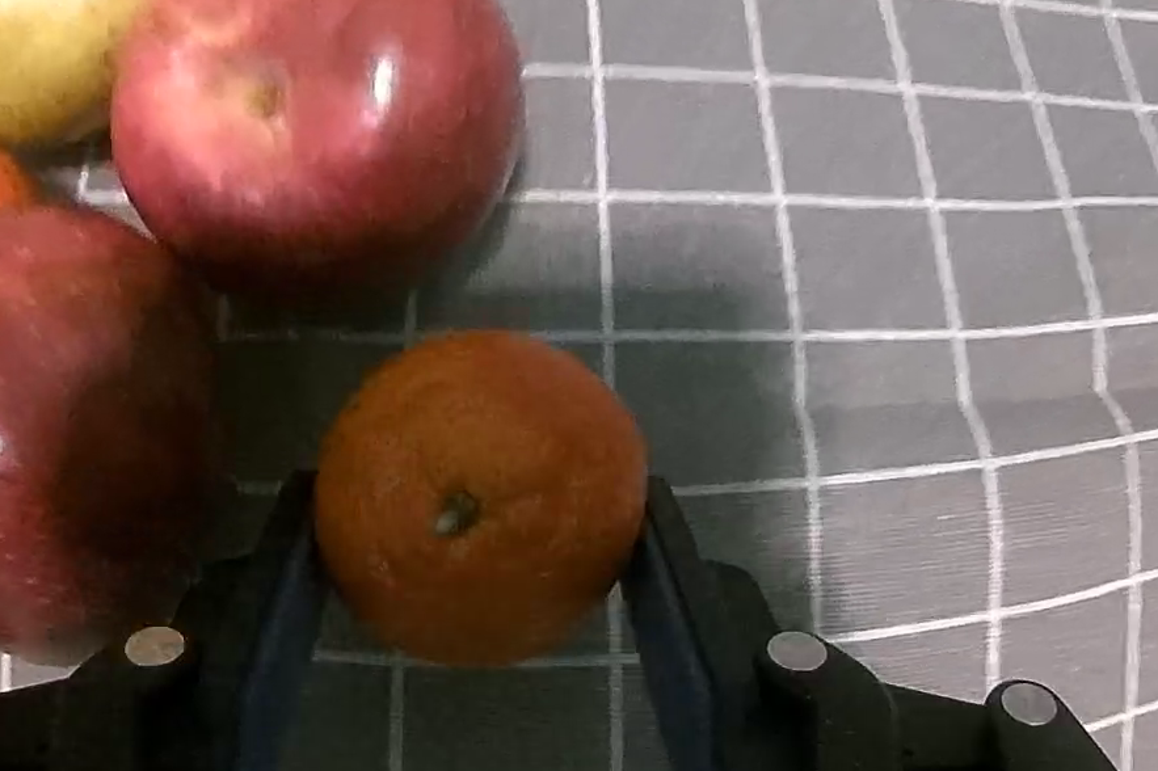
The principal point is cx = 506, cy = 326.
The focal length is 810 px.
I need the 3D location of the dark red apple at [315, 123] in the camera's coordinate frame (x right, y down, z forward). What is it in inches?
(-1.0, -1.0, 4.7)
